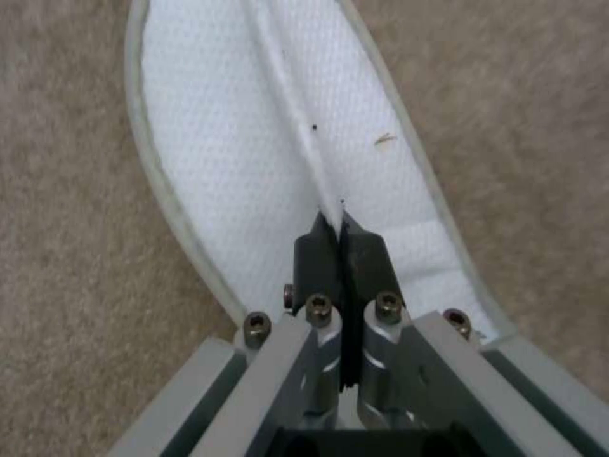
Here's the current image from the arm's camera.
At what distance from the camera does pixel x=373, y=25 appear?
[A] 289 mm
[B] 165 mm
[B] 165 mm
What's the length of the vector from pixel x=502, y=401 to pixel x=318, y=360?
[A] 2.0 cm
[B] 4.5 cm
[B] 4.5 cm
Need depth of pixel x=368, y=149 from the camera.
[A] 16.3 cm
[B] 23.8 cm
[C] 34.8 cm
[A] 16.3 cm
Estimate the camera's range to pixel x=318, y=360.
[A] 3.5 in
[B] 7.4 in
[A] 3.5 in
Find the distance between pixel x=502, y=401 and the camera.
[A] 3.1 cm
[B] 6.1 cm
[B] 6.1 cm
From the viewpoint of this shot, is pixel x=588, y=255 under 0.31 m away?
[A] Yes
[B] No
[A] Yes
